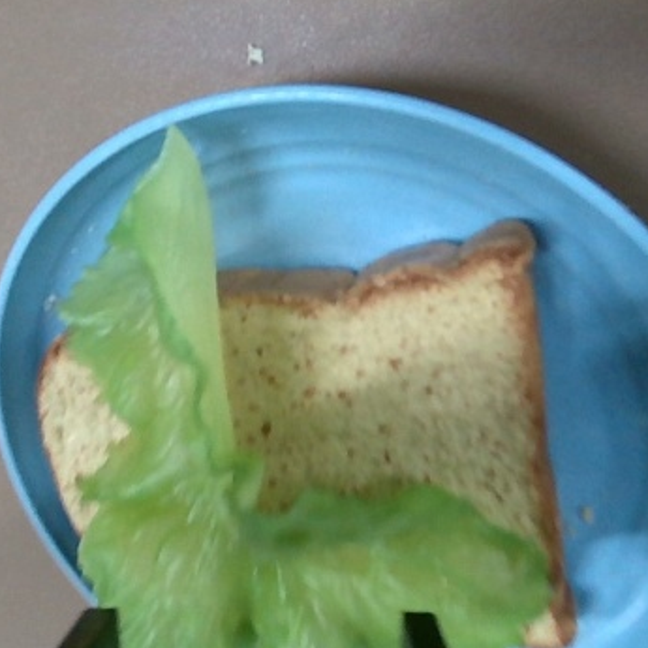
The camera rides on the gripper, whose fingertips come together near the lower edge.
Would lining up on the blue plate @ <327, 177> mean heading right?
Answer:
Yes
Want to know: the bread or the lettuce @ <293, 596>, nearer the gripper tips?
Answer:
The lettuce
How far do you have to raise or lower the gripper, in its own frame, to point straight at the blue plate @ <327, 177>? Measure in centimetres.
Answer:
Up: 10.5 cm
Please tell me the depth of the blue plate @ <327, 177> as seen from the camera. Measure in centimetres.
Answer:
Roughly 16.5 cm
